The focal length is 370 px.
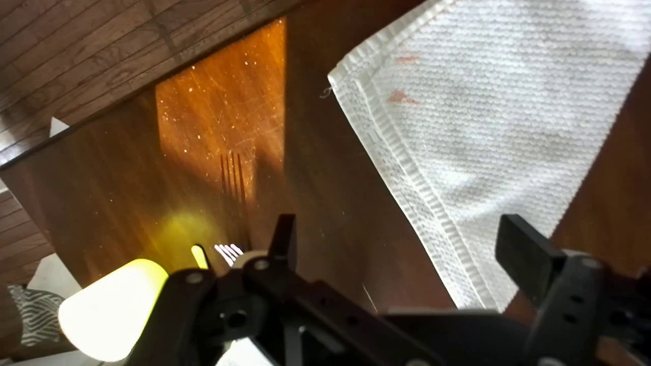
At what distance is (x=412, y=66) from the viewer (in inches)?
10.91

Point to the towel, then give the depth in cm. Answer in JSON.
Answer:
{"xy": [508, 127], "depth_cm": 27.9}

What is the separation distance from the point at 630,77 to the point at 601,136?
4.2 centimetres

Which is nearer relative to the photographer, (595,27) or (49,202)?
(595,27)

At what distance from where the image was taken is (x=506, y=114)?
275 mm

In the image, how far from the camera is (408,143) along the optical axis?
0.984 ft

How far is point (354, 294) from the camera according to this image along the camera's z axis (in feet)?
1.24

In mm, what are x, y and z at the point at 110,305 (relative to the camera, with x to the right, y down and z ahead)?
(-209, 117, 360)

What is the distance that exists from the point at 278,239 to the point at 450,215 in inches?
8.62

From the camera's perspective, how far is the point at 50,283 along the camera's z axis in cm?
171.5

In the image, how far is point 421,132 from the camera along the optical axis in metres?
0.29

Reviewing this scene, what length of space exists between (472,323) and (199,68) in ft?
0.99

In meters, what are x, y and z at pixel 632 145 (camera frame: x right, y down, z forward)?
(0.217, -0.028, 0.265)

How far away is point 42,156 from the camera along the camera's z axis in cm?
40.1

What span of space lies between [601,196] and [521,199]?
57 millimetres

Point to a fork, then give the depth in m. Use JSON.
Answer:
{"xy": [229, 252], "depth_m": 0.393}

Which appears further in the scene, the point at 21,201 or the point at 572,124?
the point at 21,201

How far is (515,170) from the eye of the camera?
28.7cm

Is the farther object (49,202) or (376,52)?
(49,202)
